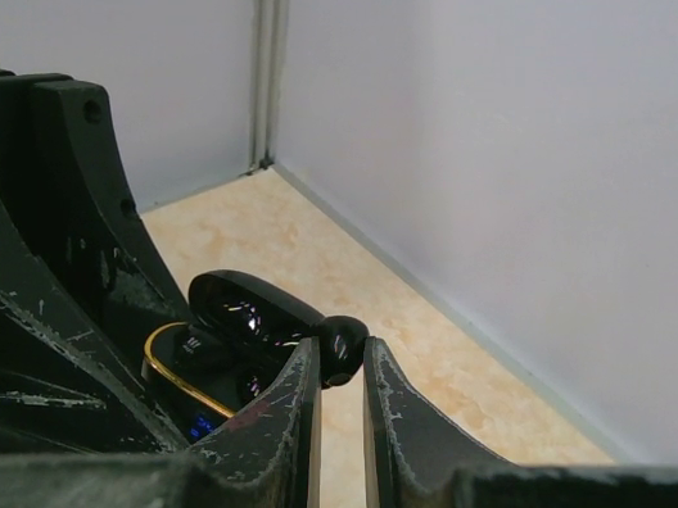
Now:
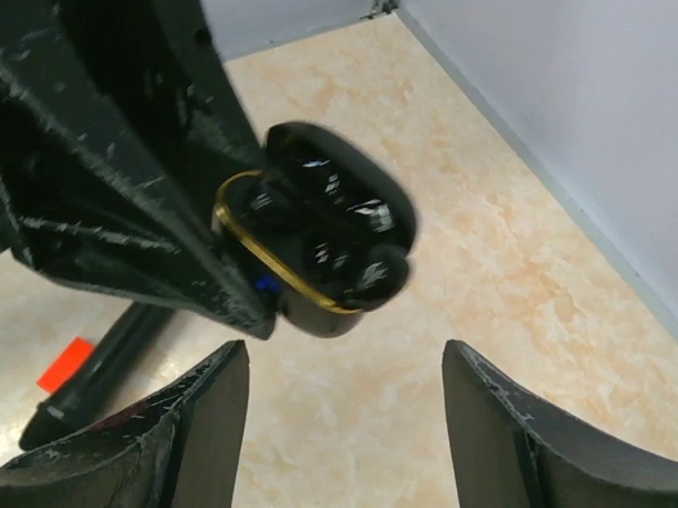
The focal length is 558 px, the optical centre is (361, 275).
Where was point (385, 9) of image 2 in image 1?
[262, 166]
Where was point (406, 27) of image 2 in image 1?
[284, 179]
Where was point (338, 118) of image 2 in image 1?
[230, 266]
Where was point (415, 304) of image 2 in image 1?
[331, 437]
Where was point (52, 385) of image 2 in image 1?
out of view
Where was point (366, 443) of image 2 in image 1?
out of view
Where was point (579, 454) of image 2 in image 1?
on the gripper
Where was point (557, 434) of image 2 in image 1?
on the gripper
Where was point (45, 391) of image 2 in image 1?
out of view
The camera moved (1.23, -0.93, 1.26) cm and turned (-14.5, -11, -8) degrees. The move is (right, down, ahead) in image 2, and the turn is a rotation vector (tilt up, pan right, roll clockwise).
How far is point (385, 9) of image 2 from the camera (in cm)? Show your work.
Same point in image 1: (262, 166)
Lens distortion: small
With the camera's turn undone = (262, 166) rotated by (14.5, 11, 8) degrees = (394, 4)
Parallax in x = 394 − 385 = 9 px, too small to triangulate
Depth ≈ 79.4 cm
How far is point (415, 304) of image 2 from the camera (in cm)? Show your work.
Same point in image 1: (331, 437)
Lens distortion: small
With the camera's turn undone = (331, 437) rotated by (14.5, 11, 8) degrees = (426, 294)
Parallax in x = 426 − 415 = 11 px
Pixels from centre = 426 − 361 = 65 px
Depth = (focal length × move right − pixels from centre × move ahead) / parallax = (558 × 1.23 − 65 × 1.26) / 11 = (686.34 − 81.9) / 11 = 604.44 / 11 = 54.9 cm
